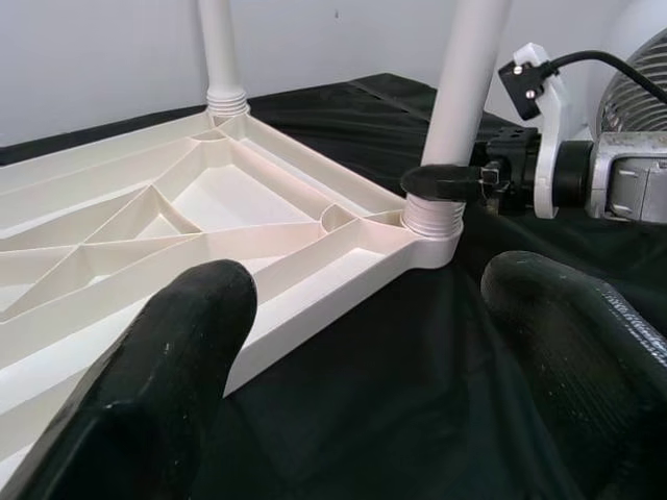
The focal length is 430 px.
please estimate depth for the surface at (300,478) It's 19.5 cm away.
Does the surface at (258,470) appear closer to the camera than the surface at (148,311) in this picture? no
How far away does the surface at (213,182) sit from the point where this was shot? Maybe 39.8 cm.
Tell me which of the surface at (258,441) and the surface at (220,299) sits nearer to the lens. The surface at (220,299) is closer to the camera.
